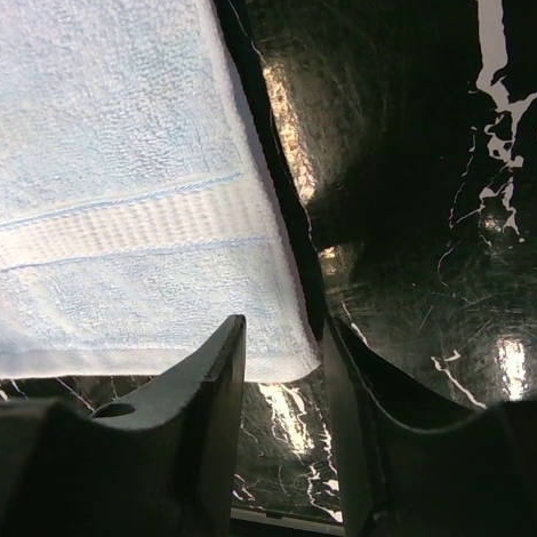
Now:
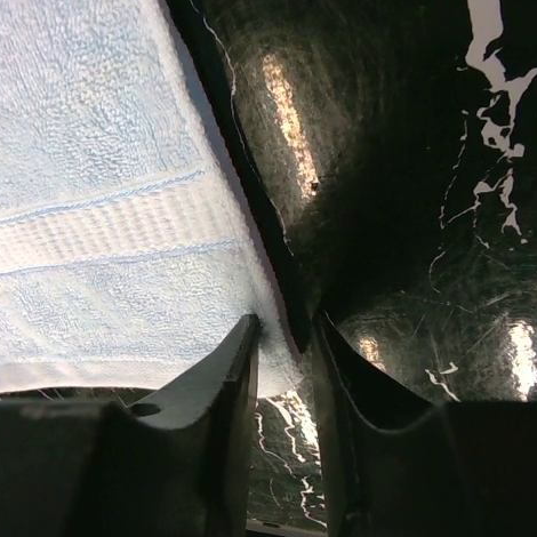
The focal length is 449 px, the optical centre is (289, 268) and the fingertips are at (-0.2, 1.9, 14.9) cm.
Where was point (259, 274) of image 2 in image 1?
[284, 269]
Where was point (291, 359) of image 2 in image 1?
[309, 347]
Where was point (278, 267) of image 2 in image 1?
[301, 262]
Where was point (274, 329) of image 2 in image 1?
[294, 320]
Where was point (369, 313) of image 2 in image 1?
[382, 304]
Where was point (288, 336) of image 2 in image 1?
[306, 326]
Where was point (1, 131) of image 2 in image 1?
[60, 133]
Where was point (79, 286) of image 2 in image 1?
[114, 276]
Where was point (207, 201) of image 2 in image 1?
[243, 200]
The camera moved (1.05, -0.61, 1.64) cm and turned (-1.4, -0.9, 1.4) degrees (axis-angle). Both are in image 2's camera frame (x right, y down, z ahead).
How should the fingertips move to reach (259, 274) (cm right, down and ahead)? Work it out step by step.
Same point in image 1: (284, 269)
Lens distortion: small
Corrected for the turn = (284, 269) rotated by (1.4, 0.9, -1.4) degrees = (291, 258)
Disparity in x = 291 − 259 = 32 px
Pixels from centre = 291 − 289 = 2 px
Depth = (focal length × move right − pixels from centre × move ahead) / disparity = (449 × 1.05 − 2 × 1.64) / 32 = (471.45 − 3.28) / 32 = 468.17 / 32 = 14.6 cm
Right of the camera = (x − centre x) × depth / focal length = (259 − 289) × 14.6 / 449 = -1.0 cm
Down from the camera = (y − centre y) × depth / focal length = (274 − 268) × 14.6 / 449 = 0.2 cm
From the fingertips = (right, down, depth) − fingertips = (-1.0, 0.2, 14.6) − (-0.2, 1.9, 14.9) = (-0.8, -1.7, -0.3) cm
If I closed now, would that point be between the fingertips? maybe
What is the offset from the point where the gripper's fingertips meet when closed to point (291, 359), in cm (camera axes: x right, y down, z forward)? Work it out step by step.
Same point in image 1: (309, 347)
Lens distortion: small
Corrected for the turn = (309, 347) rotated by (1.4, 0.9, -1.4) degrees = (318, 335)
Disparity in x = 318 − 291 = 27 px
Pixels from centre = 318 − 289 = 29 px
Depth = (focal length × move right − pixels from centre × move ahead) / disparity = (449 × 1.05 − 29 × 1.64) / 27 = (471.45 − 47.56) / 27 = 423.89 / 27 = 15.7 cm
Right of the camera = (x − centre x) × depth / focal length = (291 − 289) × 15.7 / 449 = 0.1 cm
Down from the camera = (y − centre y) × depth / focal length = (359 − 268) × 15.7 / 449 = 3.2 cm
From the fingertips = (right, down, depth) − fingertips = (0.1, 3.2, 15.7) − (-0.2, 1.9, 14.9) = (0.3, 1.3, 0.8) cm
If I closed now, would that point be between the fingertips? maybe
